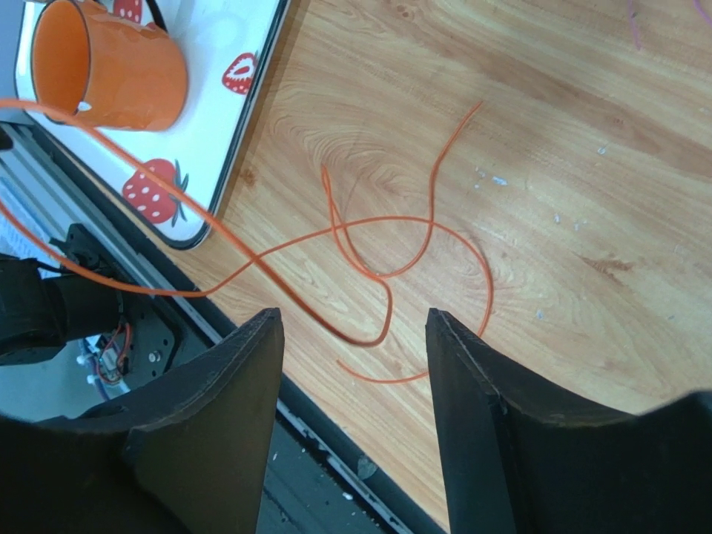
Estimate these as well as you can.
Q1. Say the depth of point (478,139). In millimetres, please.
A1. 279 mm, roughly.

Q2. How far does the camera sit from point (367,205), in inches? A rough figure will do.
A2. Looks like 13 in.

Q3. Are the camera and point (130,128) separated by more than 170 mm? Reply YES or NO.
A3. YES.

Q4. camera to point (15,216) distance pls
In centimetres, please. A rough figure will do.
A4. 59 cm or so.

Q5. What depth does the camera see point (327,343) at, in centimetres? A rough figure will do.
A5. Its depth is about 36 cm.

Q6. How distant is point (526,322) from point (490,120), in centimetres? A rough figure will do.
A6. It's about 12 cm.

